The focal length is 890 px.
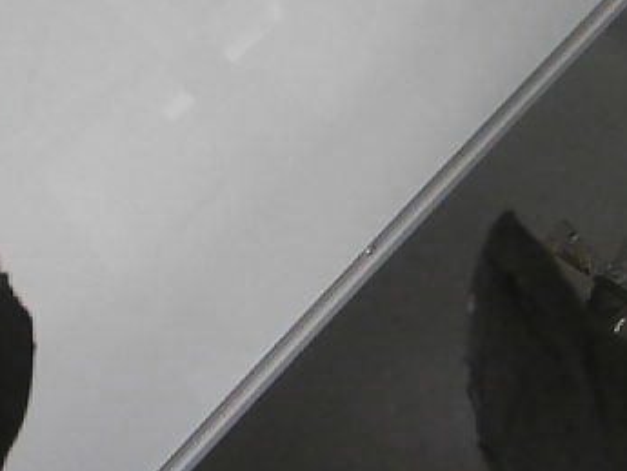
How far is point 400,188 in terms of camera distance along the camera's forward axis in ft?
1.58

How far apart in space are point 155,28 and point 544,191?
93.2 cm

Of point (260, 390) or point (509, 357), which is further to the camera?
point (260, 390)

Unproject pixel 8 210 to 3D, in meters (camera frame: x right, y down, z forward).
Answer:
(-0.119, -0.010, 0.344)

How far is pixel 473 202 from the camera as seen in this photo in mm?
1198

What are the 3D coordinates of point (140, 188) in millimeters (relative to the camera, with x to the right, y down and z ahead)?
(-73, -20, 376)

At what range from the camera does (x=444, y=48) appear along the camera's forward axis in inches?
17.68

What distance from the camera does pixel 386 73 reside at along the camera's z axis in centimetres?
43.2

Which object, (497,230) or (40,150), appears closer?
(497,230)

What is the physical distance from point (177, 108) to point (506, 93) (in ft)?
0.69

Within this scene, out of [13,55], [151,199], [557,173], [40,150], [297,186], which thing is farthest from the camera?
[557,173]

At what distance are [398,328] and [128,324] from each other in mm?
788

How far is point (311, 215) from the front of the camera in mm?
449

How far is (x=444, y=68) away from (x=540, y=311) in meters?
0.37

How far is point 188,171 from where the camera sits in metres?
0.39

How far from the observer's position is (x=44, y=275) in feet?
1.21

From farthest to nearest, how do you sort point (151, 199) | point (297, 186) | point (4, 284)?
point (297, 186), point (151, 199), point (4, 284)

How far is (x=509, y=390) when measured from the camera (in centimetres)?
10.8

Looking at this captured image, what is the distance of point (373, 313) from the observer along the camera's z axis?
3.848ft

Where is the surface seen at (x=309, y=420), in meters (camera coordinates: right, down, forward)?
(-0.006, 0.226, 1.149)

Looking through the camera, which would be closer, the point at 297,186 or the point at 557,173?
the point at 297,186

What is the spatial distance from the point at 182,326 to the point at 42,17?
0.17 m

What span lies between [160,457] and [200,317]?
8.1 cm
